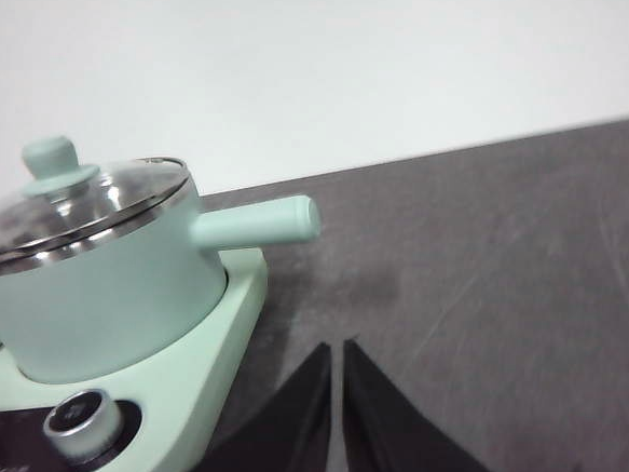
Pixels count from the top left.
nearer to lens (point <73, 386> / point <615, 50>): Point <73, 386>
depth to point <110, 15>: 696 millimetres
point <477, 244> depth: 447 millimetres
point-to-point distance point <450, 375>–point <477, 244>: 172 millimetres
